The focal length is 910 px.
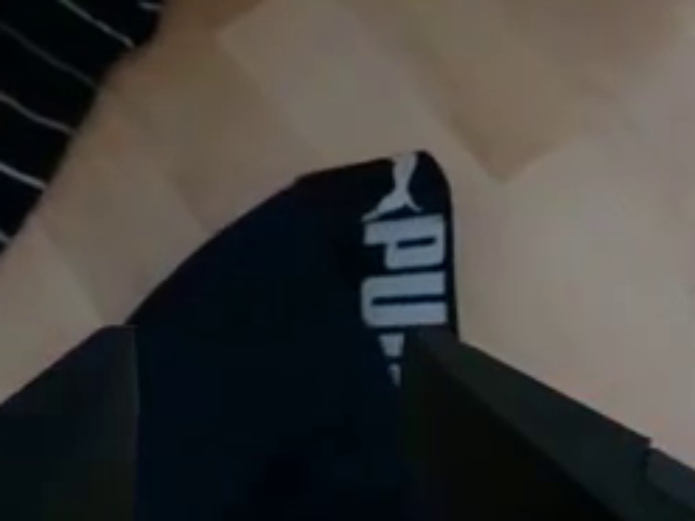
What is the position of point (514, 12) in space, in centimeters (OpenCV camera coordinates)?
(5.7, -8.7, 32.7)

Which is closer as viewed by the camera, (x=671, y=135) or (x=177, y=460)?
(x=177, y=460)

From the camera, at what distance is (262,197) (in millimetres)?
298

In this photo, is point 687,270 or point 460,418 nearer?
point 460,418

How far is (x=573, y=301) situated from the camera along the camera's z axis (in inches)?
11.92

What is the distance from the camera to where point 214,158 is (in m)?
0.30

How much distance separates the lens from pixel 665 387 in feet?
0.98

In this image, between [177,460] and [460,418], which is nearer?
[460,418]

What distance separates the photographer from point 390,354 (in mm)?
258

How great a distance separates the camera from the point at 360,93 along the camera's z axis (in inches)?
12.29

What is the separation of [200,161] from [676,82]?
6.41 inches

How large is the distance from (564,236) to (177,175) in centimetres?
12.6

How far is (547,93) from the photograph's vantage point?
1.051 feet

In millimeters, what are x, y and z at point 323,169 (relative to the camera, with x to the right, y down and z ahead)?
(-9, -30, 304)

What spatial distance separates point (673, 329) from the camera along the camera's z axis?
0.30 m

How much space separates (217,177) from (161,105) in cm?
3.3

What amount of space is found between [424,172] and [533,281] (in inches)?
2.33
